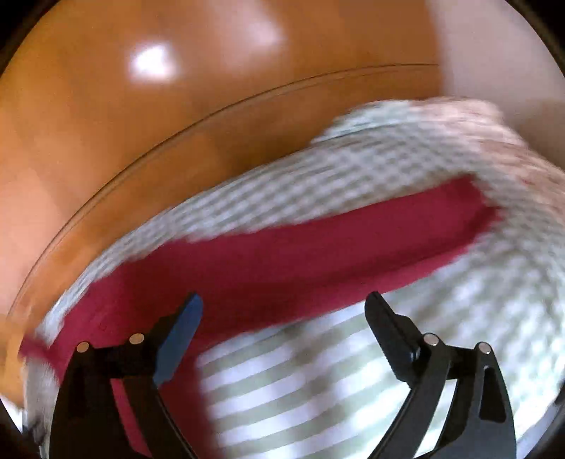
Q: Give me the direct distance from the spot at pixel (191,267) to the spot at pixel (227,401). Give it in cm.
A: 18.0
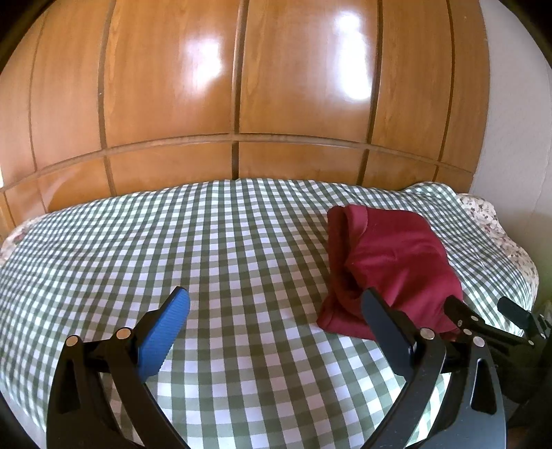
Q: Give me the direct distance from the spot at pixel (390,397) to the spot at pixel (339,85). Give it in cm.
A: 64.4
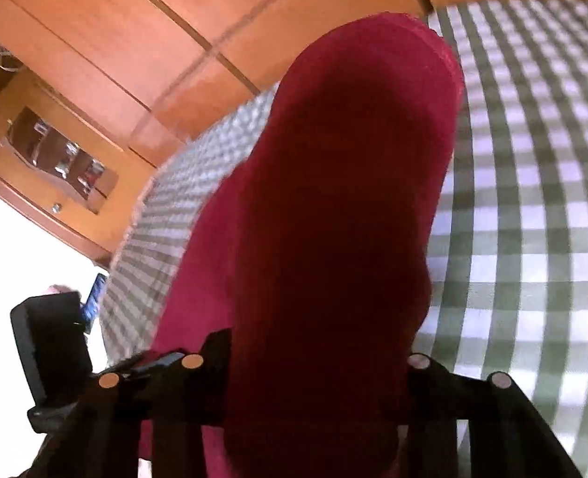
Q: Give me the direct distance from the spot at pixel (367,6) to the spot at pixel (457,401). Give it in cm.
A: 46.3
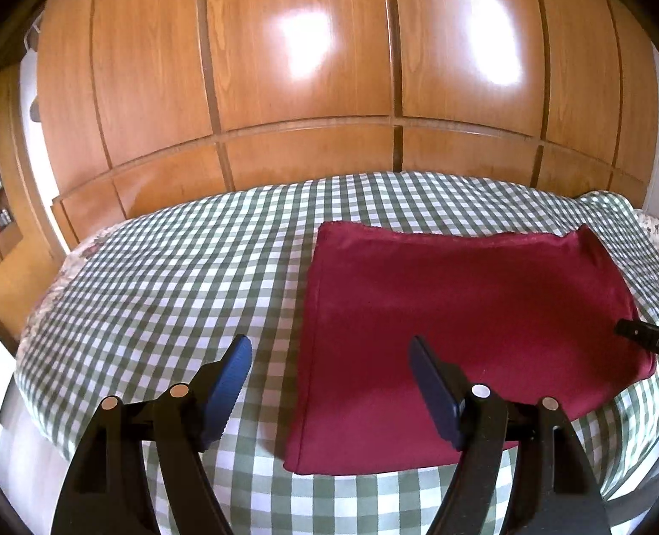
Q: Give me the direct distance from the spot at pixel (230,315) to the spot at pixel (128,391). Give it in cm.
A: 14.9
